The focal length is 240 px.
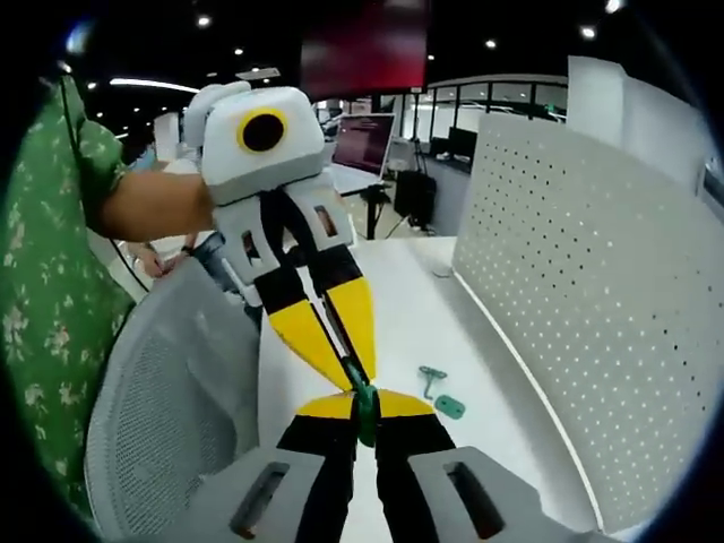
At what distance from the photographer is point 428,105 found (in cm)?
458.2

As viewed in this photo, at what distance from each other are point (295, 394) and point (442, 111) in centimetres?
600.2

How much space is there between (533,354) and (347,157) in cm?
87.0

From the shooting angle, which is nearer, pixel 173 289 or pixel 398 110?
pixel 173 289

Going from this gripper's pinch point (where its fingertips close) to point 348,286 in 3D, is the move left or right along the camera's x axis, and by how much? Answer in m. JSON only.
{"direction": "left", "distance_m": 0.020}

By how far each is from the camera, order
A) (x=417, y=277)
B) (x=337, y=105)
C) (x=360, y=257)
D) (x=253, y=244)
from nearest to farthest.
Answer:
(x=253, y=244), (x=417, y=277), (x=360, y=257), (x=337, y=105)

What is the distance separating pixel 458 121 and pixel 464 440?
5523 mm

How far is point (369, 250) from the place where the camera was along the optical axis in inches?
24.09

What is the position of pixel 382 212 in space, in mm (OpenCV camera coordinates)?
(220, -862, 2963)

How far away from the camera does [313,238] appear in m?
0.130

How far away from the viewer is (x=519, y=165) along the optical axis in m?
0.294

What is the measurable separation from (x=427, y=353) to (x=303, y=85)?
0.999m

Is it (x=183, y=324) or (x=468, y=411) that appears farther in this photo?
(x=468, y=411)

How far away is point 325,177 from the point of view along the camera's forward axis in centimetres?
13.1

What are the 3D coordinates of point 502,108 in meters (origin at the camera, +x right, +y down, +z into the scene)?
(2.366, -2.967, 2.814)

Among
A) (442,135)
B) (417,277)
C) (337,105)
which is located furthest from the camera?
(442,135)

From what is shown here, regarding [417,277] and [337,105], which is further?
[337,105]

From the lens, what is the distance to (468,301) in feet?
1.539

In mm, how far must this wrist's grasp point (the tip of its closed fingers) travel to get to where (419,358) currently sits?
248

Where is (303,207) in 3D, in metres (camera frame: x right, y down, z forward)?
(-0.035, -0.040, 0.127)

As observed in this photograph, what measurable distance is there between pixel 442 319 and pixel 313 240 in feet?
1.169

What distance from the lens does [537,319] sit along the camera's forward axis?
30.2 centimetres

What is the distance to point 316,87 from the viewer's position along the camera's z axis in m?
0.654

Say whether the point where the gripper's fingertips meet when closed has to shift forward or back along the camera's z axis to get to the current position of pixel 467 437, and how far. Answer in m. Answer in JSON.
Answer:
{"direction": "forward", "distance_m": 0.118}

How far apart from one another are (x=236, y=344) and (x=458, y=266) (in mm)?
477

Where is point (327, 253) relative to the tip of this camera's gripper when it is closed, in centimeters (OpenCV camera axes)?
(-3.2, -7.0, 0.4)

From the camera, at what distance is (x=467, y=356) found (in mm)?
356
